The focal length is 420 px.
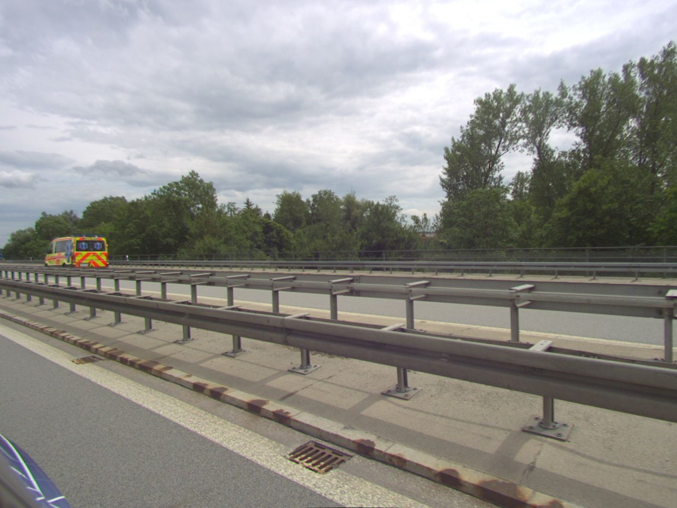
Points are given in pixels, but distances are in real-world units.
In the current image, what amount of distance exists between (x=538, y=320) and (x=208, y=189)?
78.4 metres

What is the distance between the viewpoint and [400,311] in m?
7.91

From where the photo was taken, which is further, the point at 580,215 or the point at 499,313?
the point at 580,215

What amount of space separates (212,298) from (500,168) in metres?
51.0

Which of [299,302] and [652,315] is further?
[299,302]

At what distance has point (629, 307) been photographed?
13.2ft

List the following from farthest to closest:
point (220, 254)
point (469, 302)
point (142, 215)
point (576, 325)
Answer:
point (142, 215), point (220, 254), point (576, 325), point (469, 302)

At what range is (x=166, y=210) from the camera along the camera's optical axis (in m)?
69.5

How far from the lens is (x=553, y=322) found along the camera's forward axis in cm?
633

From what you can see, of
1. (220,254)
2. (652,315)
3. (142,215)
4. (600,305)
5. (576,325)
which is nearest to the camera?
(652,315)

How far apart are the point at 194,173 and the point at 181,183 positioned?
745 cm

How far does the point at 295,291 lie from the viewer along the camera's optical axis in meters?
7.28

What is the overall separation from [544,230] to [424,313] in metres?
39.1

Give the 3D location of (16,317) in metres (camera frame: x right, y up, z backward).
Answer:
(-7.78, -1.49, -10.56)

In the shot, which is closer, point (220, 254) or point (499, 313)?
point (499, 313)

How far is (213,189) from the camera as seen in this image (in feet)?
259

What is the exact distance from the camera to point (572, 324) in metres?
6.11

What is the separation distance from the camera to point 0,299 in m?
14.8

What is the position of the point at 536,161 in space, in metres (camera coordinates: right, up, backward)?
(25.07, 11.34, -52.43)

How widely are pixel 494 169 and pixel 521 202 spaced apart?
45.9ft

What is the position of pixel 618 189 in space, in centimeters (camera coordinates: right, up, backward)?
(2271, 509, -3329)

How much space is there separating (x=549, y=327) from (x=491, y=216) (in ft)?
102

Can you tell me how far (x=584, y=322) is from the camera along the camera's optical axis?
6.51 meters
